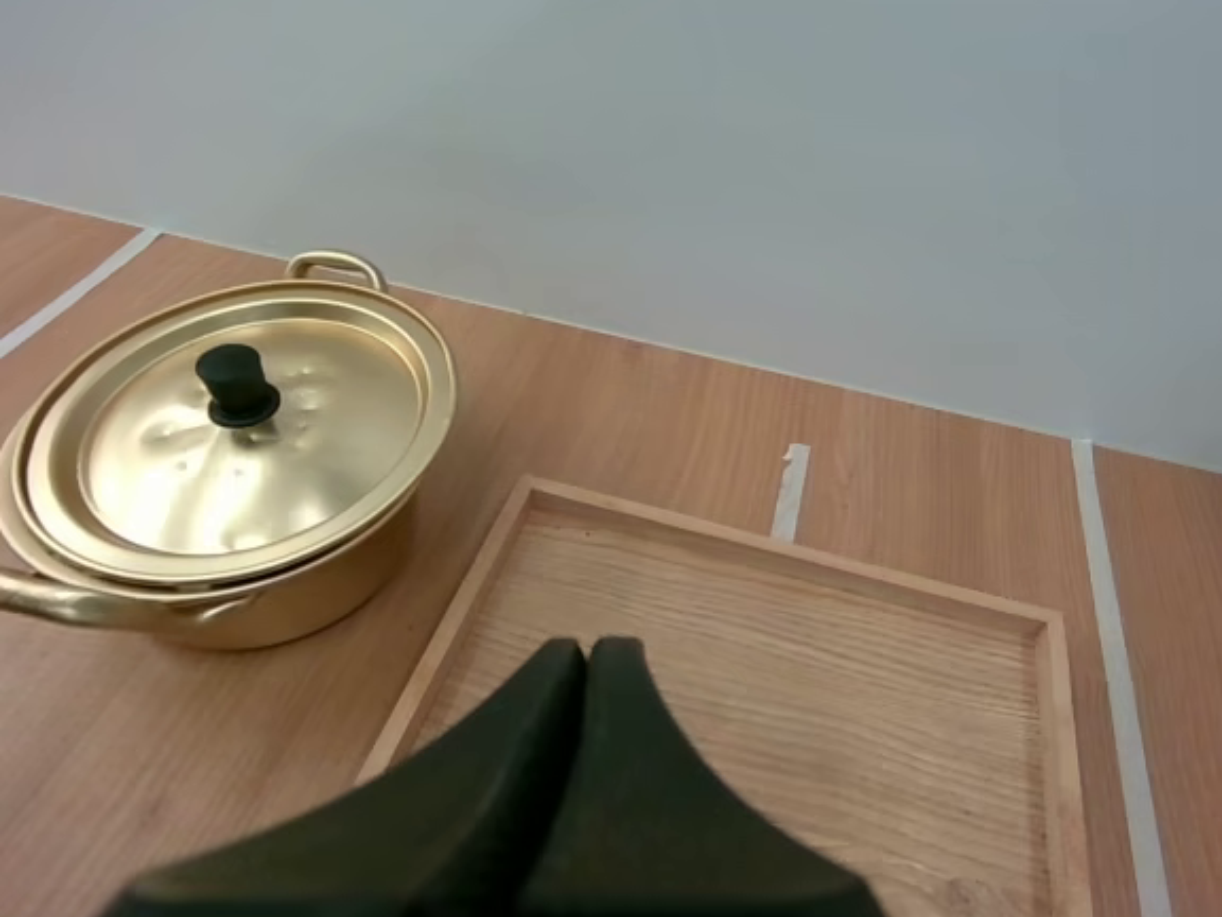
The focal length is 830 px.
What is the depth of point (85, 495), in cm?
31.1
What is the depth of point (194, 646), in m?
0.336
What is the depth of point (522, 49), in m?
0.407
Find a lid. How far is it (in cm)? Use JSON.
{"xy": [247, 427], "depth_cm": 32.7}
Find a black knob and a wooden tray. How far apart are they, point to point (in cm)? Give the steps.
Black knob: at (228, 370), depth ≈ 31.7 cm
Wooden tray: at (883, 710), depth ≈ 34.7 cm
Gap across the image ≈ 29.7 cm
Depth gap = 34.7 - 31.7 = 3.0 cm
Straight-line distance = sqrt(gap across the image^2 + depth gap^2) = sqrt(29.7^2 + 3.0^2) = 29.9 cm
